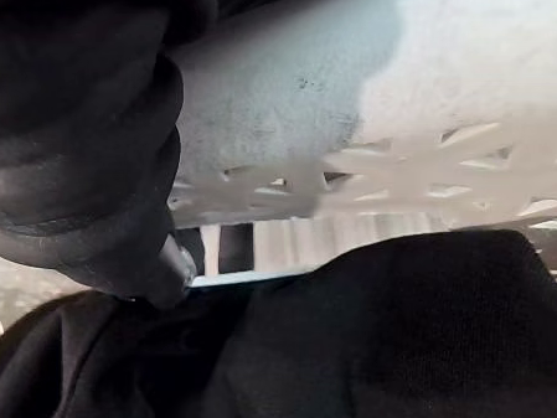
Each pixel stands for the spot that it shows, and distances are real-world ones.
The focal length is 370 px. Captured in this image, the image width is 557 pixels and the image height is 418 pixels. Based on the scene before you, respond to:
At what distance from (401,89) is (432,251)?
0.055 metres

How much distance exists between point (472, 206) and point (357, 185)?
3.3cm

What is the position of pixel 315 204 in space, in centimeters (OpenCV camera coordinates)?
(0.9, -0.1, 10.1)

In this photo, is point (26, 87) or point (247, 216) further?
point (247, 216)

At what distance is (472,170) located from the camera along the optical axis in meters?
0.093

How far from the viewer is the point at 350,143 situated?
0.267 feet

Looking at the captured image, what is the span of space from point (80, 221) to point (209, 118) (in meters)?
0.034

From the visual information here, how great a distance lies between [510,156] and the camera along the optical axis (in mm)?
90

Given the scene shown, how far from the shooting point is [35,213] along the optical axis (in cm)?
5.8

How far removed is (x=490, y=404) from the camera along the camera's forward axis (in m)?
0.092

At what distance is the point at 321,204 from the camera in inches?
3.96

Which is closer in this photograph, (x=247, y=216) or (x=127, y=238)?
(x=127, y=238)

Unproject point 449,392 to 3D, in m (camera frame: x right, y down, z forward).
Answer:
(0.040, 0.044, 0.094)

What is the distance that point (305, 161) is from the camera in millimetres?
85

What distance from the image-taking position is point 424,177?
94 millimetres
